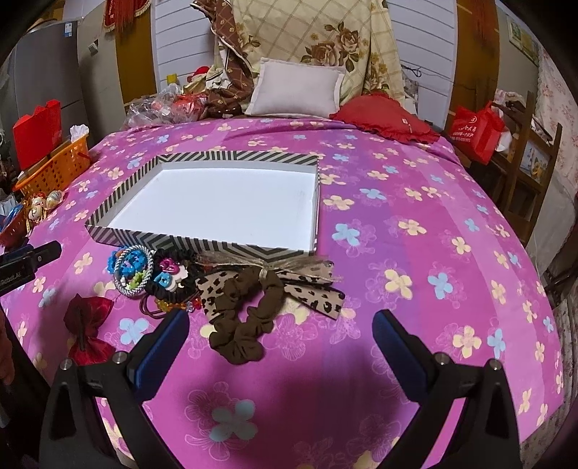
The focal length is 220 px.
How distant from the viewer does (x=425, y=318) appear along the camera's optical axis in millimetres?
180

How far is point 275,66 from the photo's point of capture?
80.9 centimetres

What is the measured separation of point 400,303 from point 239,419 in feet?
0.597

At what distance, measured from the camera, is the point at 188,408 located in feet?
0.425

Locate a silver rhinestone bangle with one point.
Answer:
(134, 269)

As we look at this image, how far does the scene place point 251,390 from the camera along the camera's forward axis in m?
0.145

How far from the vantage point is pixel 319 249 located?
0.814 feet

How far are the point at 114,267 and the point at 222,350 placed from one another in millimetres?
160

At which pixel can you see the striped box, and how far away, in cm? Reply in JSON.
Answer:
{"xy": [202, 245], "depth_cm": 21.2}

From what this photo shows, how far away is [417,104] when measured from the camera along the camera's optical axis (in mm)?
823

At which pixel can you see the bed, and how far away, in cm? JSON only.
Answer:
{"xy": [415, 202], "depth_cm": 32.4}

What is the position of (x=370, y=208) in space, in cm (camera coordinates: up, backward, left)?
(5.7, -30.6, -13.6)

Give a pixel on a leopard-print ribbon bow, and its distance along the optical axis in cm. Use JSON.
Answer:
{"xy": [311, 294], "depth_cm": 19.0}

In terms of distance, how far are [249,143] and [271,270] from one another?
0.412 m

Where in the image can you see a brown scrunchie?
(242, 321)

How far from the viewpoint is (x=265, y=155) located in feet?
1.190

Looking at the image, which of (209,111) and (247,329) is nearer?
(247,329)

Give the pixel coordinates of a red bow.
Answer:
(85,327)

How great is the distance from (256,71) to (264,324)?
1.142 meters

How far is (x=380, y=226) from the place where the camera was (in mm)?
278

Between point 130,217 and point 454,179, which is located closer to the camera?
point 130,217

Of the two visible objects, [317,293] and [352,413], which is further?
[317,293]

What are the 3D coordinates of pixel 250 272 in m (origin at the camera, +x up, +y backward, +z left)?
(-0.022, -0.192, 0.024)
